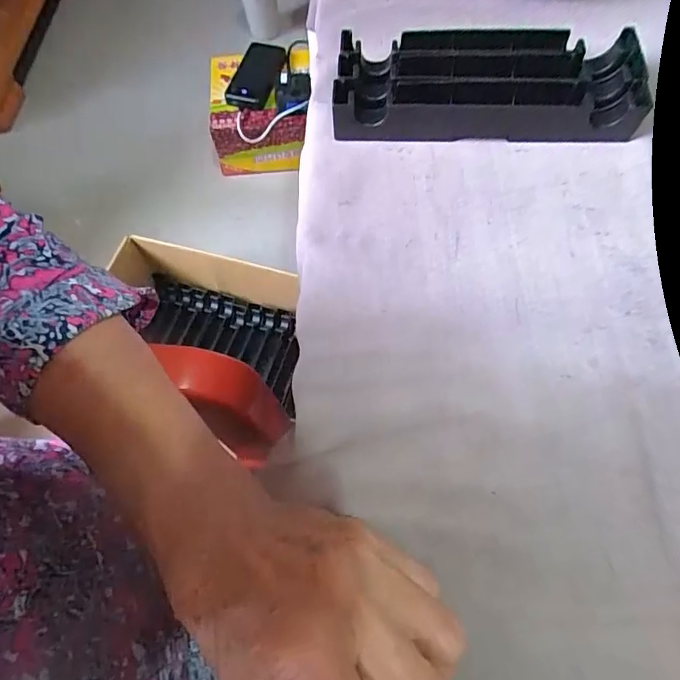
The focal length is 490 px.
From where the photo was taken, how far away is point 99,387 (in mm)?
227

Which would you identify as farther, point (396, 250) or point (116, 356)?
point (396, 250)

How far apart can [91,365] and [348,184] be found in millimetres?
185

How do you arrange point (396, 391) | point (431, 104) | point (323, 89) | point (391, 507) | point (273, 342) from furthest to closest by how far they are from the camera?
point (273, 342), point (323, 89), point (431, 104), point (396, 391), point (391, 507)

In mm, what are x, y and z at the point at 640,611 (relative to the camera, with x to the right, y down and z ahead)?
(128, 116, 209)

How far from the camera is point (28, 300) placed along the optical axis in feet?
0.791

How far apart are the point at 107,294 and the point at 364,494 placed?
17.2cm

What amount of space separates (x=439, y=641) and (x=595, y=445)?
0.399 ft

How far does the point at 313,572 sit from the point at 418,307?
0.154 meters

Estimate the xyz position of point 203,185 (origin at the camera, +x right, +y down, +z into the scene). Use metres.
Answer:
(-0.279, -0.317, 1.008)

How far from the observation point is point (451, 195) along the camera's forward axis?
0.315 meters

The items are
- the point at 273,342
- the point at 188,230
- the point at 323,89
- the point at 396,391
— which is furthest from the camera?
the point at 188,230

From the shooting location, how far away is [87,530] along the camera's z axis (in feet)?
0.895

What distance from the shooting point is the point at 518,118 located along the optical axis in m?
0.320

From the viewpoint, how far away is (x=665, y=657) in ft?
0.665

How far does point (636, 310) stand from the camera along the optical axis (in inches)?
10.89

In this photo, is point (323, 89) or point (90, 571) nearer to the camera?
point (90, 571)

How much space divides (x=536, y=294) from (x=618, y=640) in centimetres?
17.1

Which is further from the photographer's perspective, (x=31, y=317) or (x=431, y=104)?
(x=431, y=104)

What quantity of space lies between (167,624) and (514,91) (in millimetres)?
382

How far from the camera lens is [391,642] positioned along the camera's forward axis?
169 mm

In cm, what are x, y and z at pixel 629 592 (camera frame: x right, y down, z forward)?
(12.5, 10.9, 21.3)

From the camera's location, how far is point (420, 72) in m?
0.322
